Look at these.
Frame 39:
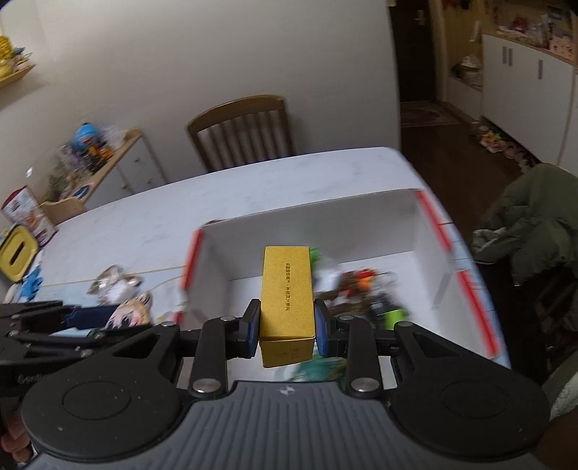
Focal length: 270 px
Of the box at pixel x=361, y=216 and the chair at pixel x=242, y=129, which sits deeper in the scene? the chair
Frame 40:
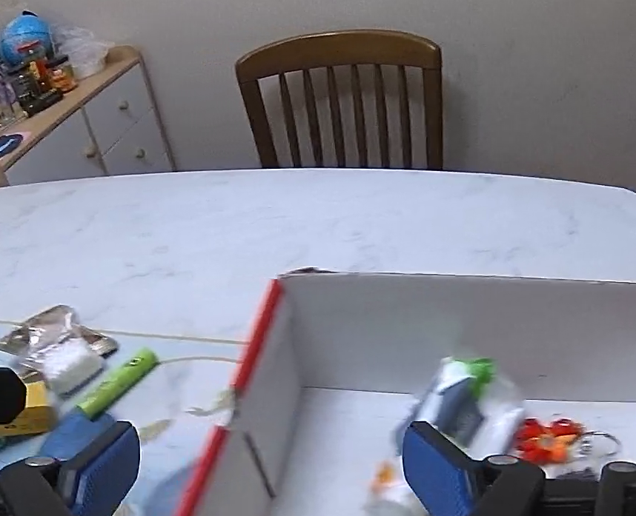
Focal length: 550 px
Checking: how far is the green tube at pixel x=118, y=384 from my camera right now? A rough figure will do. ~432 mm
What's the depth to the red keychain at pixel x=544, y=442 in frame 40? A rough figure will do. ~331 mm
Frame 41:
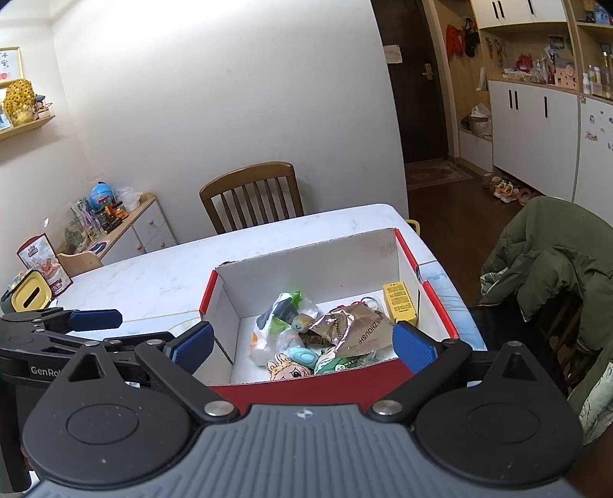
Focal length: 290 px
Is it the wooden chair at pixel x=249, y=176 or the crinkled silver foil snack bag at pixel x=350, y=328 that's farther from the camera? the wooden chair
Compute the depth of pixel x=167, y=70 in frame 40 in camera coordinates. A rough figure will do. ~1343 mm
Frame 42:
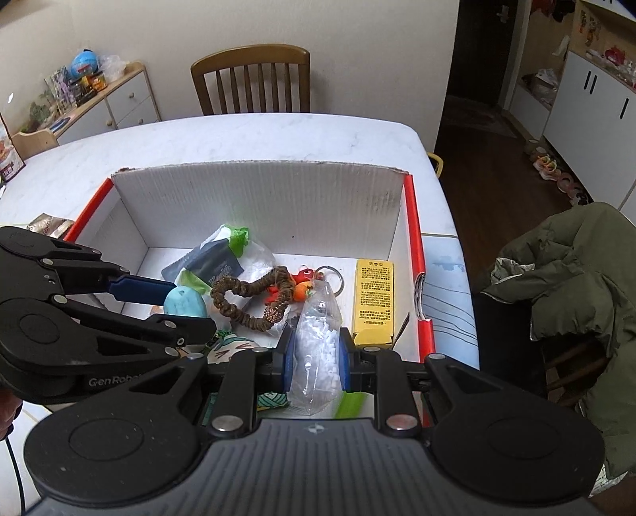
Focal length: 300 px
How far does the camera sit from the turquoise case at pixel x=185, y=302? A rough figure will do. ~188 mm
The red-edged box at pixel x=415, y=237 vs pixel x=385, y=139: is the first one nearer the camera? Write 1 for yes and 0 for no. 1
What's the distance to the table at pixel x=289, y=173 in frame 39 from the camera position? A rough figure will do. ~569 mm
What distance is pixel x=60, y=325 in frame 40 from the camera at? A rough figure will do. ~461 mm
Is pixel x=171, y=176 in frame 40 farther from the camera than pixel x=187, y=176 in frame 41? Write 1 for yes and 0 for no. 0
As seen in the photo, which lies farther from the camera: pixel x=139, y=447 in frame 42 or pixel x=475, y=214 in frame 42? pixel x=475, y=214 in frame 42
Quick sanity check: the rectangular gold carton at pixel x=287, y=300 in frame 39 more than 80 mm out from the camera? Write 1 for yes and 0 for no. 1
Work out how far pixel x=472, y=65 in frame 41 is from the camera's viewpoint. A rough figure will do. ~2014 mm
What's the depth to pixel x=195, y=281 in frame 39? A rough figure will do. ~289 mm
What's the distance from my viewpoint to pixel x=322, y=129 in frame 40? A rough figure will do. ~1289 mm
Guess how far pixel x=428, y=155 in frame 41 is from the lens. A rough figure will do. ~2807 mm
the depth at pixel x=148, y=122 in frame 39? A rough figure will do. ~1135 mm
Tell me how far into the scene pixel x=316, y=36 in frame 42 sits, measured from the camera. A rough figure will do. ~870 mm
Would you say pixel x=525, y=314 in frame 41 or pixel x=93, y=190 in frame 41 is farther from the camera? pixel x=93, y=190 in frame 41
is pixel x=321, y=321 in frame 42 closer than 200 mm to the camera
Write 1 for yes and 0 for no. 1
